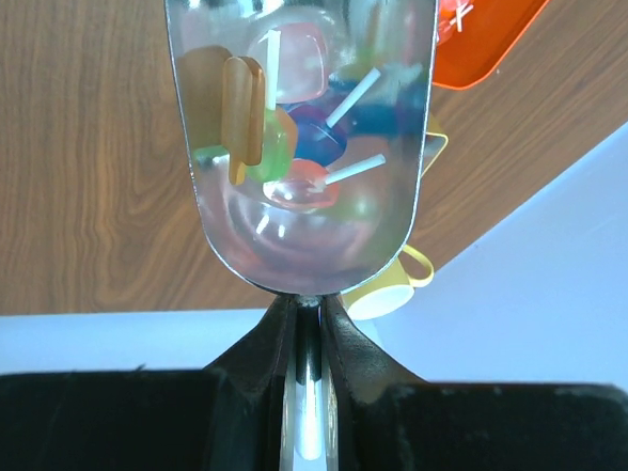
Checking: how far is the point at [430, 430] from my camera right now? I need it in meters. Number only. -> 0.031
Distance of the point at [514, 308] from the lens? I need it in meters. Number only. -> 0.636
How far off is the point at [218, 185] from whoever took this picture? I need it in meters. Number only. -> 0.104
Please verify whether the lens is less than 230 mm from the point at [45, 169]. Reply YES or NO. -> NO
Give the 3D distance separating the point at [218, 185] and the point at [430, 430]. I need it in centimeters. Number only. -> 8.5
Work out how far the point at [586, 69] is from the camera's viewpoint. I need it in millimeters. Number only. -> 421
